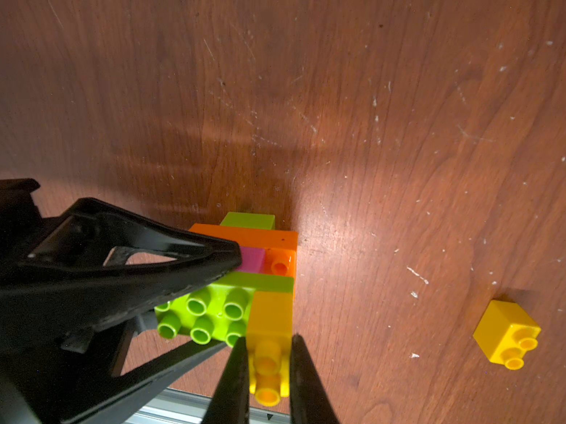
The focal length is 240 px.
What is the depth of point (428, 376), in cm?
19.4
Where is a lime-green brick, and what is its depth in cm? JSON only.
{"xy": [249, 220], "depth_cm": 15.2}
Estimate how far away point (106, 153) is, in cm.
15.8
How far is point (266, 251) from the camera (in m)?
0.13
